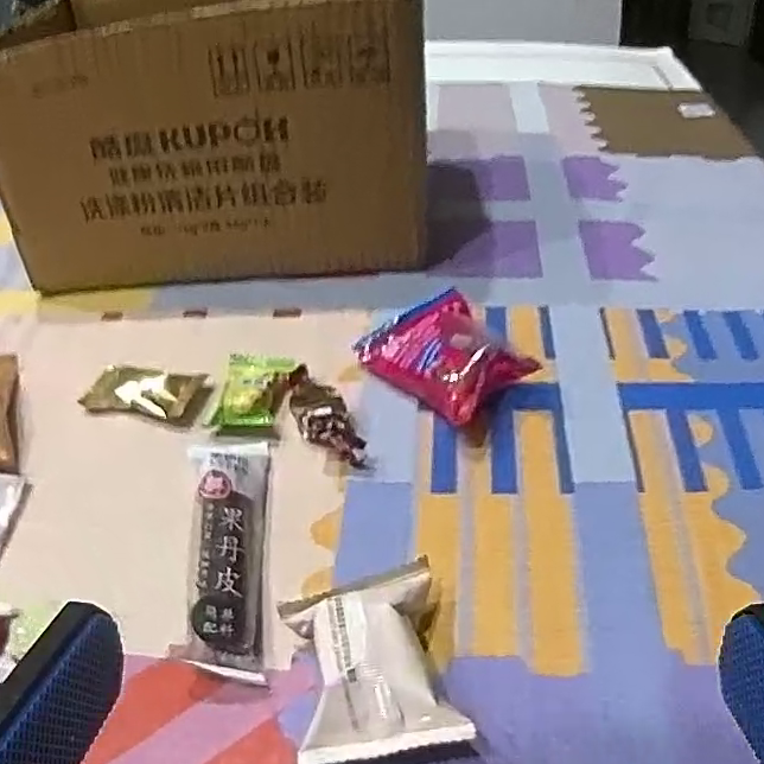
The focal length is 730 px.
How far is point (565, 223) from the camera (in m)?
0.419
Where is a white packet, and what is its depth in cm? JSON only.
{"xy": [376, 672], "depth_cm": 19.4}
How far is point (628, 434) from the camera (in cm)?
29.4
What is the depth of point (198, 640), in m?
0.213
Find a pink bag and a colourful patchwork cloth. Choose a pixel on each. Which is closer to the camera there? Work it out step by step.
Pink bag: pixel (441, 363), depth: about 29.4 cm
Colourful patchwork cloth: pixel (649, 523), depth: about 26.0 cm
Comparison: 26.0 < 29.4
Answer: colourful patchwork cloth
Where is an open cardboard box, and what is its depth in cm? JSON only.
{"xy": [210, 126], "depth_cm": 31.9}
